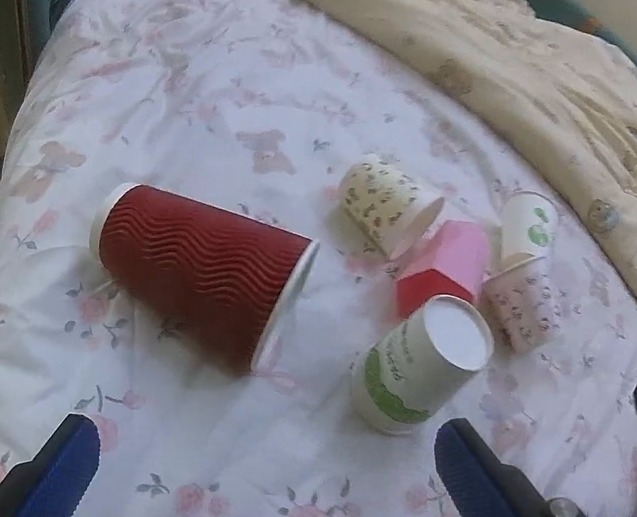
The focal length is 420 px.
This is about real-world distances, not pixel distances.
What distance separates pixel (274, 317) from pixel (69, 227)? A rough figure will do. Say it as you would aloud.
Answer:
Sixteen centimetres.
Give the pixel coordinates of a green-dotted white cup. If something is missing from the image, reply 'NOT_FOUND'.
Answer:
(525, 228)
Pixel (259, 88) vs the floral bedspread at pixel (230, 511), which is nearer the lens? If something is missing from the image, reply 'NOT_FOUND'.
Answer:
The floral bedspread at pixel (230, 511).
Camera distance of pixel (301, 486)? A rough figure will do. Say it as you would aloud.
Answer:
Twenty-two centimetres.
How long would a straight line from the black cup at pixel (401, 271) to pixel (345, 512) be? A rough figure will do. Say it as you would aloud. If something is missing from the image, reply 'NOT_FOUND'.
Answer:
NOT_FOUND
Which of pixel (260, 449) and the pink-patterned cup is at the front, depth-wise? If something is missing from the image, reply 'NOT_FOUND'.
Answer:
Pixel (260, 449).
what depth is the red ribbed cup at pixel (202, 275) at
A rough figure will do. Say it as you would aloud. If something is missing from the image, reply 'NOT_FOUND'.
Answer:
Twenty-one centimetres.
